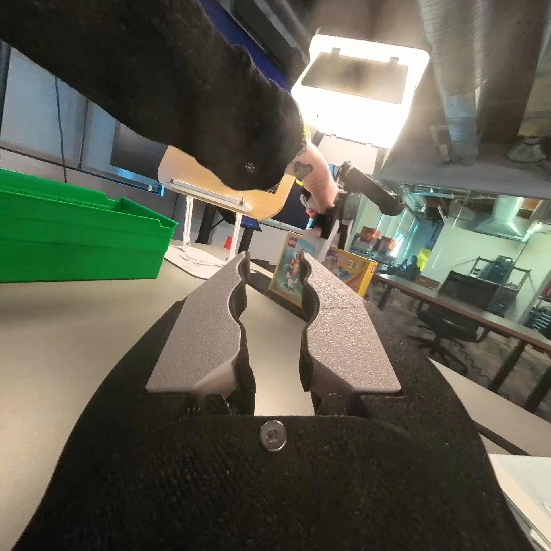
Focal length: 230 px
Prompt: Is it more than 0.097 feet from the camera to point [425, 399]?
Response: Yes.

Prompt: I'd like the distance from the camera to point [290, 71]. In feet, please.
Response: 5.0 feet.

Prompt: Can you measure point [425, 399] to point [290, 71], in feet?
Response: 6.6 feet.

